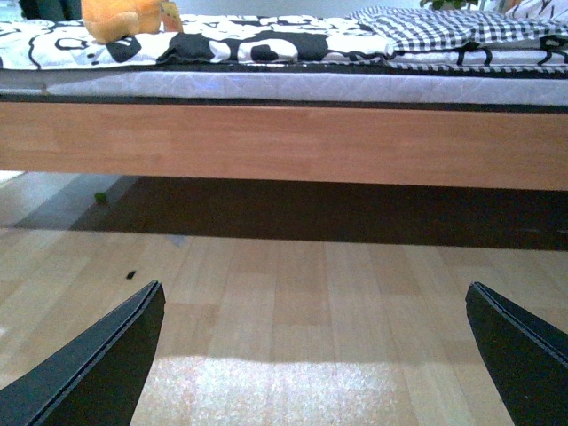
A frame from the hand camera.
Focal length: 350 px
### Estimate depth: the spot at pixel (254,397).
25.0 inches

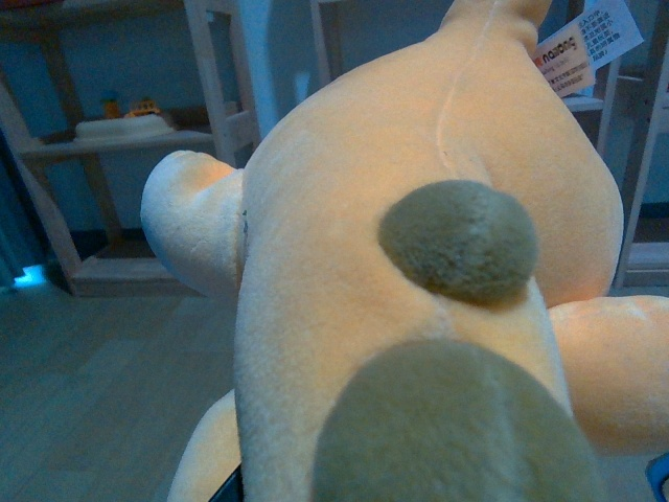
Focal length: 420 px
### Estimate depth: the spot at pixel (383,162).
3.1 inches

